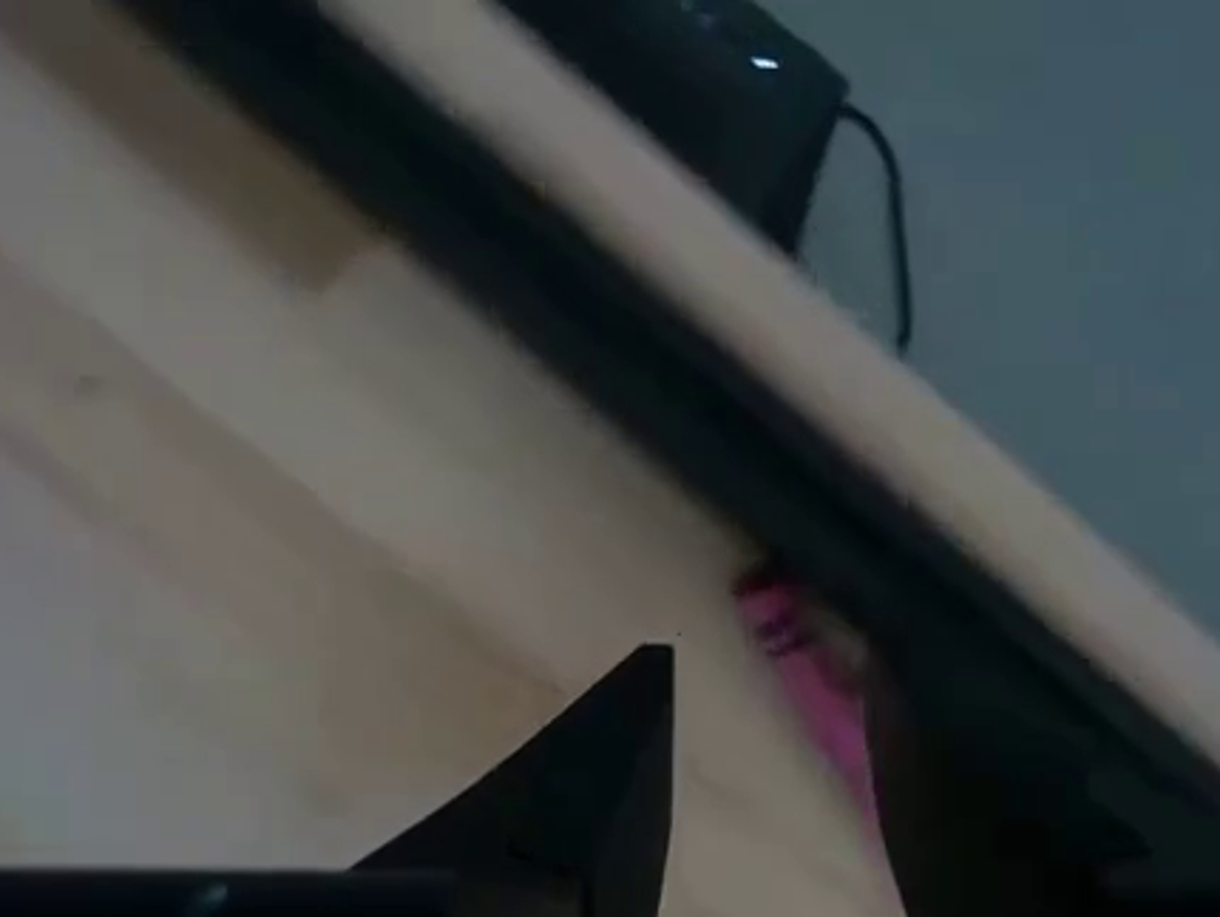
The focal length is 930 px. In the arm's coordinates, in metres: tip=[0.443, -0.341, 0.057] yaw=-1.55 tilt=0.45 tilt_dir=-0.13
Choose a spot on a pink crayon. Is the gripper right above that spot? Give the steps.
Pink crayon: pixel (821, 682)
Spot straight below the gripper: (731, 646)
Error right in the picture ≈ 0.016 m
Error up in the picture ≈ -0.005 m
Picture right, in the arm's axes = (cos(yaw), sin(yaw)) = (cos(-1.55), sin(-1.55)) = (0.021, -1.000)
Picture up, in the arm's axes = (-sin(yaw), cos(yaw)) = (1.000, 0.021)
Move = error right × picture right + error up × picture up = 0.016 × (0.021, -1.000) + (-0.005) × (1.000, 0.021) = (-0.005, -0.016) m
Target = tip + move = (0.443, -0.341) + (-0.005, -0.016) = (0.438, -0.357) m
Distance to move = √((-0.005)² + (-0.016)²) = 0.017 m
Lined up (within 0.02 m)? 0.017 < 0.02, so yes
